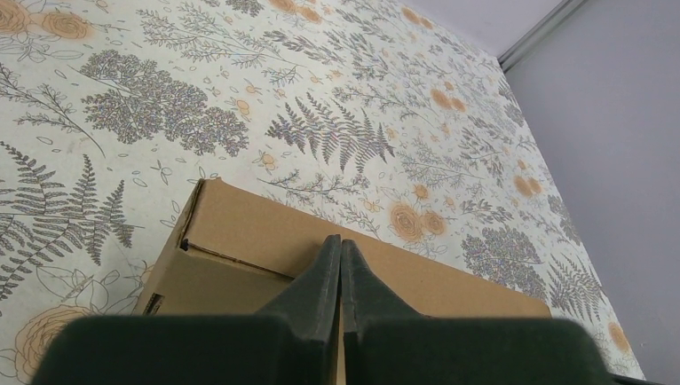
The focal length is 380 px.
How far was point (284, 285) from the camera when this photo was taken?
13.1 cm

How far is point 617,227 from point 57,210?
72.0 cm

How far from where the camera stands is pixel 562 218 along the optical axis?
0.592m

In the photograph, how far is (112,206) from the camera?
0.810 feet

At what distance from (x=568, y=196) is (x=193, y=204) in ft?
2.339

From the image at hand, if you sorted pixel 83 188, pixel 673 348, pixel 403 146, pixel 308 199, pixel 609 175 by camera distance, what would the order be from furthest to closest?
pixel 609 175, pixel 673 348, pixel 403 146, pixel 308 199, pixel 83 188

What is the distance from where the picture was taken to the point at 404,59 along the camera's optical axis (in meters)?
0.578

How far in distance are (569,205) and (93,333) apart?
76.8 cm

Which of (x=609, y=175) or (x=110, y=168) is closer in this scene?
(x=110, y=168)

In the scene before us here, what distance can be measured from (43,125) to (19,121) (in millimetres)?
12

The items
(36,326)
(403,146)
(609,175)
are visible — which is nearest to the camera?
(36,326)

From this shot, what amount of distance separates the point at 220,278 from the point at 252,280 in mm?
11

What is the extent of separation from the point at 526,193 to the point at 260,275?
0.537 meters

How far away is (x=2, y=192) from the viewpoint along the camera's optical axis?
0.720ft

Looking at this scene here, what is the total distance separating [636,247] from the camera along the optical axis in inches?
22.50

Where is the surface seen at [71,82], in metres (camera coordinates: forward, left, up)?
(0.276, 0.192, 0.078)

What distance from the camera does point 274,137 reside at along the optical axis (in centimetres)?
35.4

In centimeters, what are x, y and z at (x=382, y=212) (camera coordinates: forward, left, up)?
(37.8, -4.2, -2.0)

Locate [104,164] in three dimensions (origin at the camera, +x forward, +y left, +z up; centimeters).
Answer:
(25.8, 15.8, 1.9)

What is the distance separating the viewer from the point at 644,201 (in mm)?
575

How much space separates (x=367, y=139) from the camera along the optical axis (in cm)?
42.7

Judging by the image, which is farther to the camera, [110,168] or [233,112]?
[233,112]

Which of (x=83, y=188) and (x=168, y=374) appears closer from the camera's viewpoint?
(x=168, y=374)
